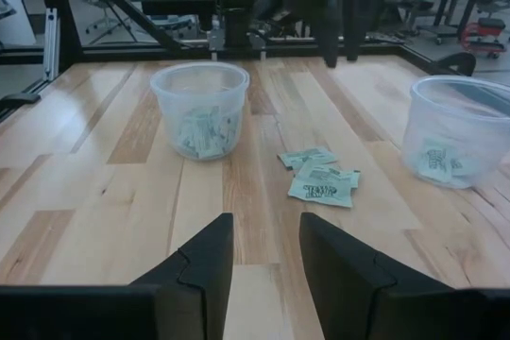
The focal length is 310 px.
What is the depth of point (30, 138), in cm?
40.5
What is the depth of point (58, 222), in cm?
27.7
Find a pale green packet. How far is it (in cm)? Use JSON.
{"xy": [317, 154], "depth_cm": 36.4}
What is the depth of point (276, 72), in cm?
60.5
